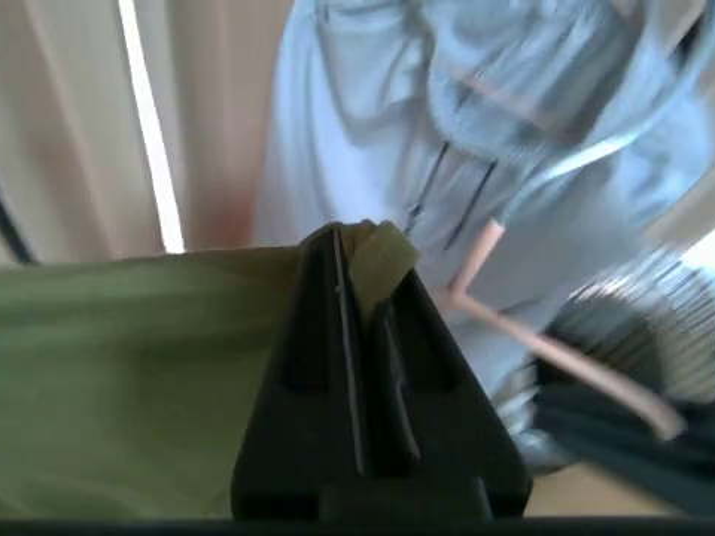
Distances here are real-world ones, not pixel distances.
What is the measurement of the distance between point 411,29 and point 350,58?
0.10 m

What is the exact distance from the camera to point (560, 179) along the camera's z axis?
52.7 centimetres

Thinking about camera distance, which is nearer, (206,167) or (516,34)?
(516,34)

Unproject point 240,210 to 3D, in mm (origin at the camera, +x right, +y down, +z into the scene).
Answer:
(-227, -110, 916)

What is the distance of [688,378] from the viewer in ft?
3.47

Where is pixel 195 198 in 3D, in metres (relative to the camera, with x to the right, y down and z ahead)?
(-0.295, -0.126, 0.859)

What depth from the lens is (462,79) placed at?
556mm

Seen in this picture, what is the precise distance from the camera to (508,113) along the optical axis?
0.56 meters

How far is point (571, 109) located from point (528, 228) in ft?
0.46

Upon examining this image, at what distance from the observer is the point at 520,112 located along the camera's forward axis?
0.55 meters

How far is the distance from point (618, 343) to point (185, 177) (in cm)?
112.2

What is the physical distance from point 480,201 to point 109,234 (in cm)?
67.6

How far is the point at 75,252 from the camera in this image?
88.3 cm

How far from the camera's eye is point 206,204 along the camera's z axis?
880 mm

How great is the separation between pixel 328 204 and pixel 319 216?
0.02m

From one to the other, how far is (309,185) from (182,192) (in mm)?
258

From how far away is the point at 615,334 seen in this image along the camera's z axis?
128.0 cm

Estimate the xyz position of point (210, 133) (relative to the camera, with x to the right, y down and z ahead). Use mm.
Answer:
(-234, -213, 750)

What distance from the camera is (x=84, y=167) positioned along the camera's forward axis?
2.451ft

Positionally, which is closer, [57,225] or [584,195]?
[584,195]

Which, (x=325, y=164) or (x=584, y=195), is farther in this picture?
(x=325, y=164)
